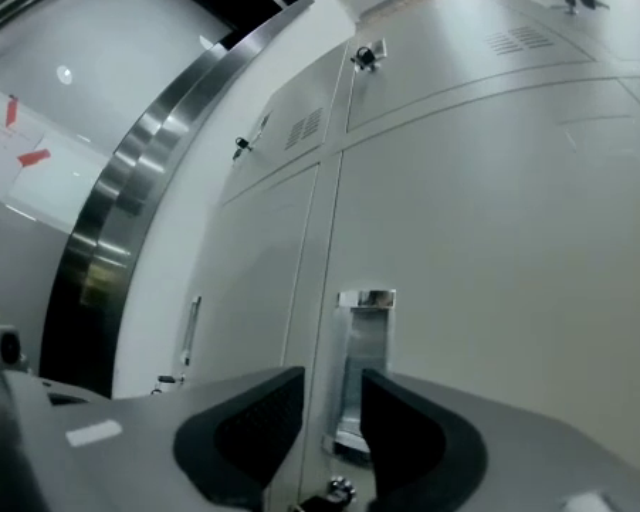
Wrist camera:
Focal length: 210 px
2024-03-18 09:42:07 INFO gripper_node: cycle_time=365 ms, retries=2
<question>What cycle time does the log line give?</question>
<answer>The log line gives a cycle time of 365 ms.</answer>
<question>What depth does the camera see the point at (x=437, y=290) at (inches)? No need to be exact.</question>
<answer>4 inches</answer>
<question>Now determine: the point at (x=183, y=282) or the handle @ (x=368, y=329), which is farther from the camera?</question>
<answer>the point at (x=183, y=282)</answer>
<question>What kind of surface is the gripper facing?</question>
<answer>It is facing the front of a pale grey cabinet with several doors.</answer>
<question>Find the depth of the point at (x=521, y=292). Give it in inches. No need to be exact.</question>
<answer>3 inches</answer>
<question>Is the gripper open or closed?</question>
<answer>Open</answer>
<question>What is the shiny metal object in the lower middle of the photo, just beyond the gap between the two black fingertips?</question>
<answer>It is a silver metal handle set on the front of a cabinet door.</answer>
